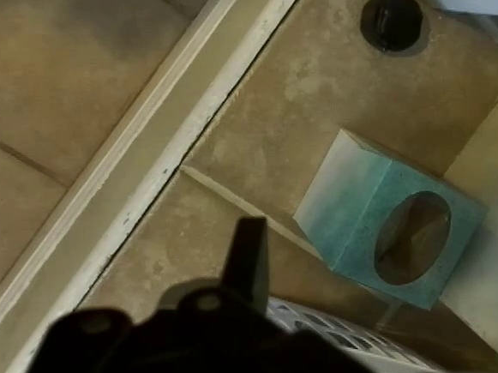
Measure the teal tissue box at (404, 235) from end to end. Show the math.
True span ≈ 16.1 cm
Edges: (311, 184), (455, 263)
Span in the image = √((455 - 311)² + (263 - 184)²) = 164 px
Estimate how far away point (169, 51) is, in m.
0.93
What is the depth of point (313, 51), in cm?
61.5
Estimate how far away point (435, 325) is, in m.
0.66
